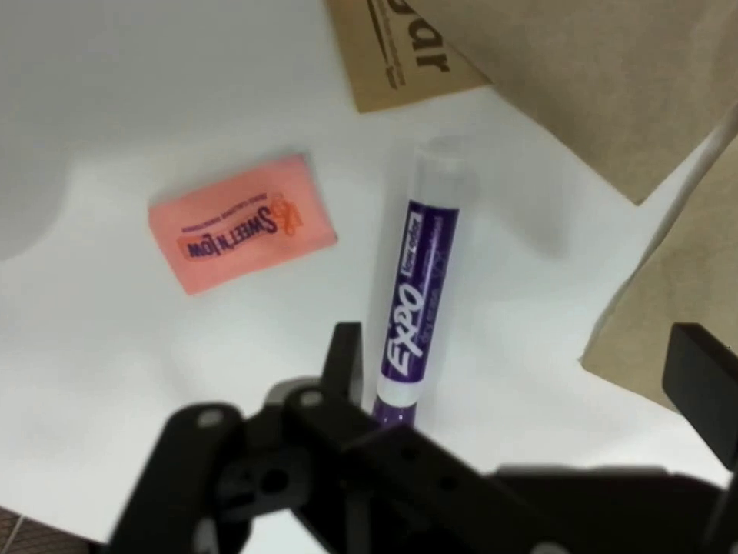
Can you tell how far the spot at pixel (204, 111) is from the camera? 7.6 inches
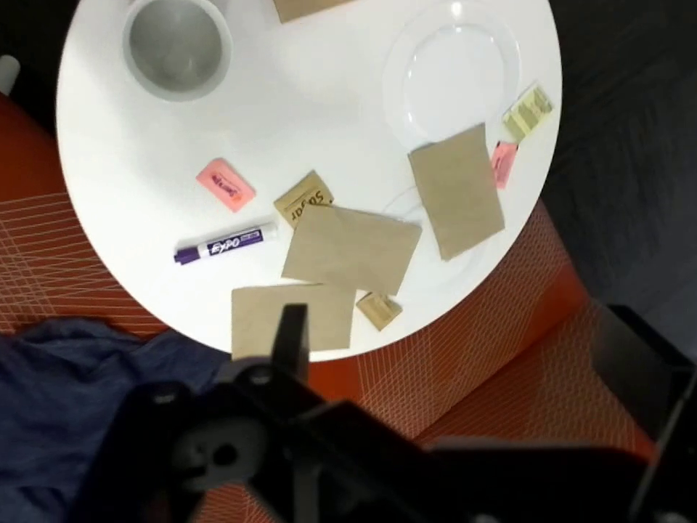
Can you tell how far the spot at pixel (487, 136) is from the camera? 26.8 inches
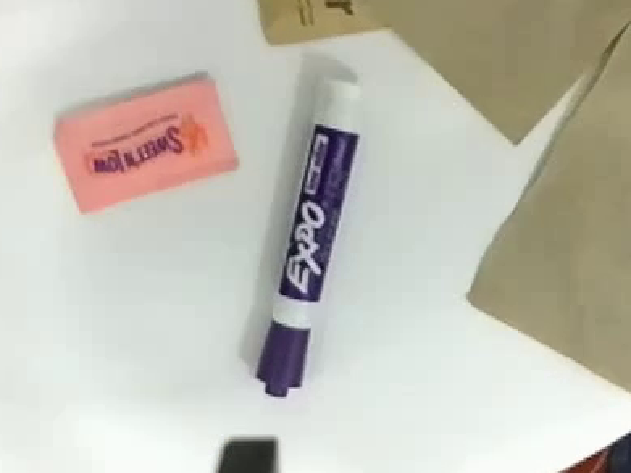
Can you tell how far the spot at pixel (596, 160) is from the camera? 18.2 inches
